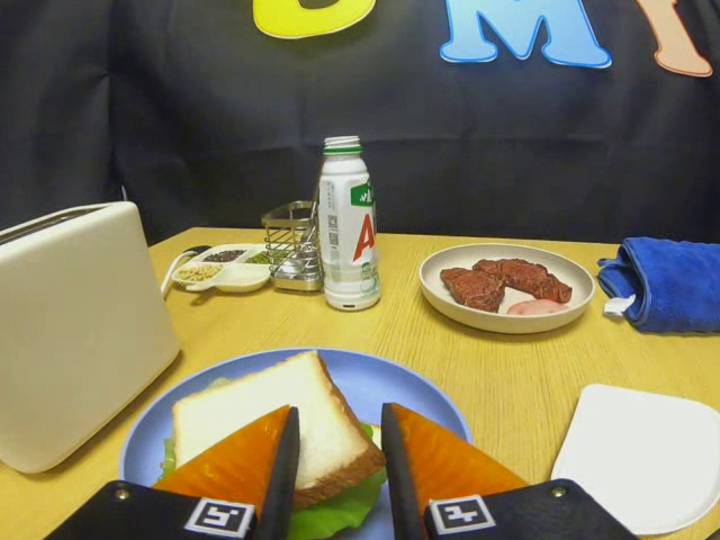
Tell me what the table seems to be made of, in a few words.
Light-coloured wood

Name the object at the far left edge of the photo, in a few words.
A cream-coloured toaster

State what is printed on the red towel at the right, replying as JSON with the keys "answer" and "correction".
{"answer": null, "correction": "The rolled towel at the right is blue, not red, and no print can be made out on it."}

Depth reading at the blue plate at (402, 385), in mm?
251

